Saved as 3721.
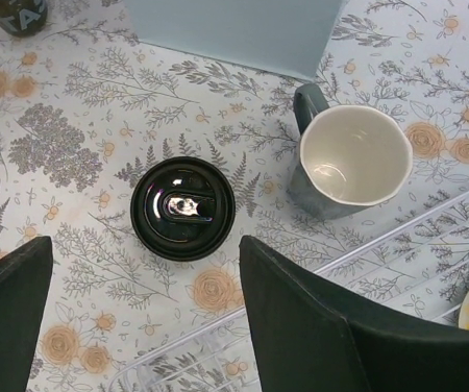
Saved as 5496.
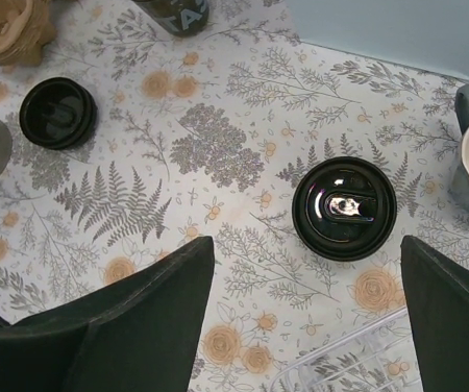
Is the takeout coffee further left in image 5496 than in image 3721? no
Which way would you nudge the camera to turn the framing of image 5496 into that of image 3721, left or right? right
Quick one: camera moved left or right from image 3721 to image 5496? left
